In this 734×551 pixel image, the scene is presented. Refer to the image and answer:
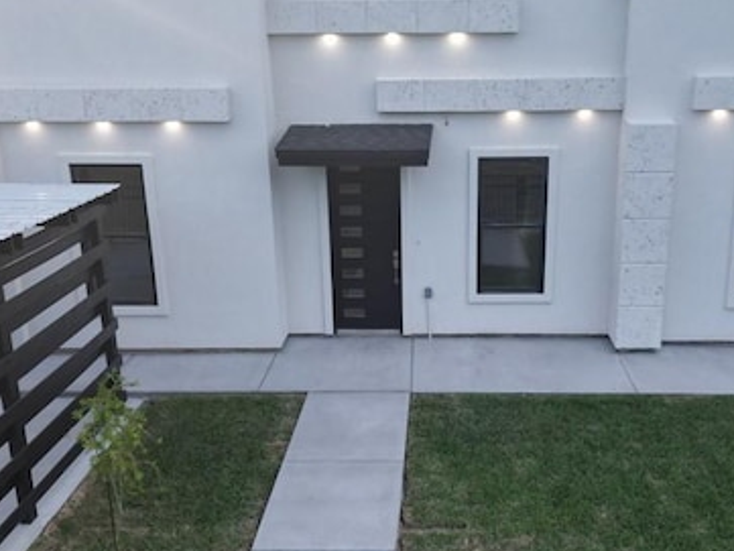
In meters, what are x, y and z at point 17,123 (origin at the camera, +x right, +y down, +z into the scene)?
(-4.11, -1.78, 10.17)

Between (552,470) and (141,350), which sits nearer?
(552,470)

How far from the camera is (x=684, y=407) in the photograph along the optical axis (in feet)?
27.5

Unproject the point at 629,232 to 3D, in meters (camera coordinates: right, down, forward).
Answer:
(3.14, -0.51, 9.70)

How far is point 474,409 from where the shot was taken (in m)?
8.55

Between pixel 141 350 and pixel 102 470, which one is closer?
pixel 102 470

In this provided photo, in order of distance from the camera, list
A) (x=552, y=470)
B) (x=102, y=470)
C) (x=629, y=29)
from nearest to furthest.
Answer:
1. (x=102, y=470)
2. (x=552, y=470)
3. (x=629, y=29)

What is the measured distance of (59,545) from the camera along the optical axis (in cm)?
638

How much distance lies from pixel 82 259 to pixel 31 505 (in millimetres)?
2284

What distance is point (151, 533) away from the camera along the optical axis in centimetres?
644

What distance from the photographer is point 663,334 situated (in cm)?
1021

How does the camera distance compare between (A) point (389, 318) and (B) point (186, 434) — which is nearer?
(B) point (186, 434)

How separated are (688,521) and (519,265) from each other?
487 centimetres

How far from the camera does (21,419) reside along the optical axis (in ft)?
21.4

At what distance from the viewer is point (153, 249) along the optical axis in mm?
10351

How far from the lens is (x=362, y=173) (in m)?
10.5

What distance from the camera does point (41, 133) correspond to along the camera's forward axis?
1022 cm

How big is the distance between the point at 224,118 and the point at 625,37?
4757 mm

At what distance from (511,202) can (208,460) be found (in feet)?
16.5

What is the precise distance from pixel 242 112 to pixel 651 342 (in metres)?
5.66

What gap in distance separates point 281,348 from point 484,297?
270 centimetres

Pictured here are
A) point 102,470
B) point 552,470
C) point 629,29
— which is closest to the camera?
point 102,470

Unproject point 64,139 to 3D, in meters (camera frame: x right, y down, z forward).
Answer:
(-3.59, -1.60, 10.21)
